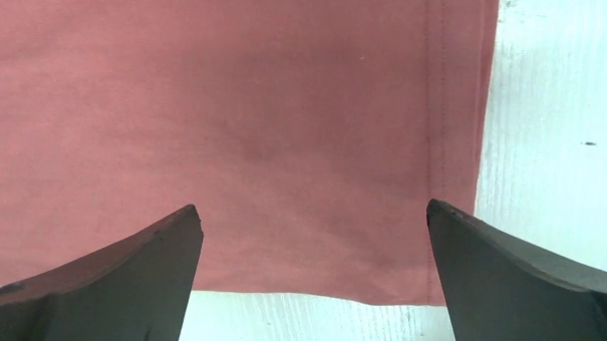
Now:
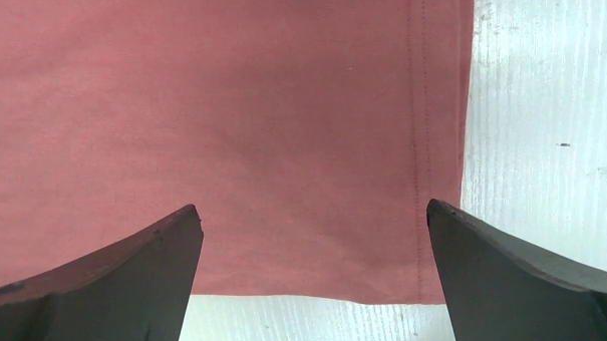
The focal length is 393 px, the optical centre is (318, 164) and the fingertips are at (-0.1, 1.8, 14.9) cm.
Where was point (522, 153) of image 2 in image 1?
[543, 152]
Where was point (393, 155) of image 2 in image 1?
[405, 152]
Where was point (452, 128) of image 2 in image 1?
[470, 124]
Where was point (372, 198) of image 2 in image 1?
[382, 196]
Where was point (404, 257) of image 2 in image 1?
[413, 258]
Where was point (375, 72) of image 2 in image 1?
[389, 62]
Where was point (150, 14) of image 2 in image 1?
out of view
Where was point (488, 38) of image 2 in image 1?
[513, 27]
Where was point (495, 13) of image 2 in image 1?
out of view
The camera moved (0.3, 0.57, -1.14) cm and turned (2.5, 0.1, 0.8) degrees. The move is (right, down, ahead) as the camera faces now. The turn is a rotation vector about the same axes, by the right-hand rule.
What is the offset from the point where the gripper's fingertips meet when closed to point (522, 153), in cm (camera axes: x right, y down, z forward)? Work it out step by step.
Same point in image 1: (543, 152)
Lens distortion: small
With the camera's turn undone = (543, 152) rotated by (-2.5, -0.1, -0.8) degrees = (542, 166)
Shift in x = 542 - 522 = 20 px
Pixels from centre = 542 - 318 = 224 px
Depth = (focal length · move right - pixels from centre · move ahead) / shift = (393 · 0.3 - 224 · (-1.14)) / 20 = (117.9 - (-255.36)) / 20 = 373.26 / 20 = 18.7 cm
Right of the camera = (x - centre x) · depth / focal length = (522 - 318) · 18.7 / 393 = 9.7 cm
Down from the camera = (y - centre y) · depth / focal length = (153 - 164) · 18.7 / 393 = -0.5 cm
From the fingertips = (right, down, depth) - fingertips = (9.7, -0.5, 18.7) - (-0.1, 1.8, 14.9) = (9.8, -2.3, 3.8) cm
Between the fingers? no
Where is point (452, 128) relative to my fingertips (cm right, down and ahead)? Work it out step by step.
Same point in image 1: (470, 124)
Lens distortion: small
With the camera's turn undone = (470, 124) rotated by (-2.5, -0.1, -0.8) degrees = (468, 139)
Shift in x = 468 - 452 = 16 px
Pixels from centre = 468 - 318 = 150 px
Depth = (focal length · move right - pixels from centre · move ahead) / shift = (393 · 0.3 - 150 · (-1.14)) / 16 = (117.9 - (-171)) / 16 = 288.9 / 16 = 18.1 cm
Right of the camera = (x - centre x) · depth / focal length = (452 - 318) · 18.1 / 393 = 6.2 cm
Down from the camera = (y - centre y) · depth / focal length = (128 - 164) · 18.1 / 393 = -1.7 cm
From the fingertips = (right, down, depth) - fingertips = (6.2, -1.7, 18.1) - (-0.1, 1.8, 14.9) = (6.3, -3.5, 3.2) cm
Between the fingers? no
